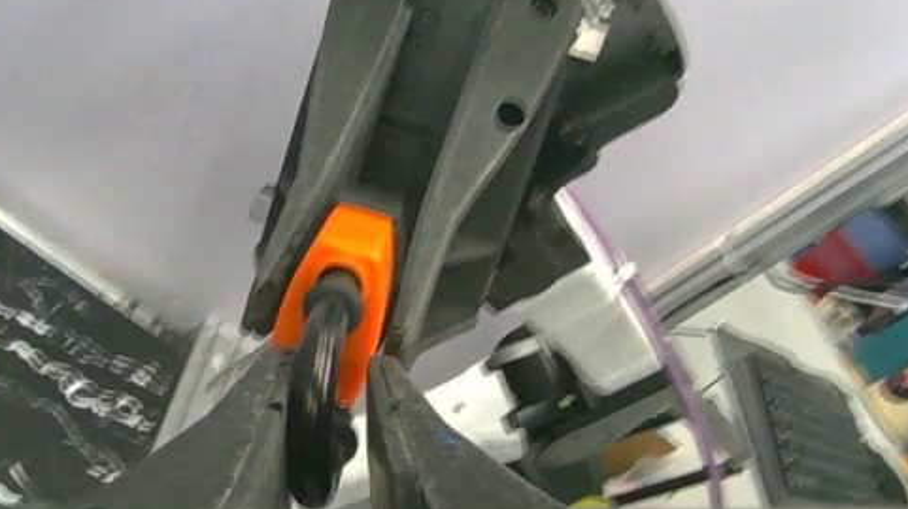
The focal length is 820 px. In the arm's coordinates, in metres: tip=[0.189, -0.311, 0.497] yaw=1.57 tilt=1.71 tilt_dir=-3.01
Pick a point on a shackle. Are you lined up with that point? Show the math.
Shackle: pixel (319, 442)
Where the gripper would land if lowered vertically: below the picture
Offset right in the picture ≈ -0.007 m
Offset up in the picture ≈ -0.025 m, ignoring height (the point only appears above the landing spot because of the viewpoint)
Picture right, in the arm's axes = (cos(yaw), sin(yaw)) = (cos(1.57), sin(1.57)) = (0.001, 1.000)
Picture up, in the arm's axes = (-sin(yaw), cos(yaw)) = (-1.000, 0.001)
Move = offset right × picture right + offset up × picture up = -0.007 × (0.001, 1.000) + (-0.025) × (-1.000, 0.001) = (0.025, -0.007) m
Goal = tip + move = (0.189, -0.311) + (0.025, -0.007) = (0.214, -0.318) m
Distance to move = √(0.025² + (-0.007)²) = 0.026 m
Lined up (within 0.02 m)? 0.026 ≥ 0.02, so no
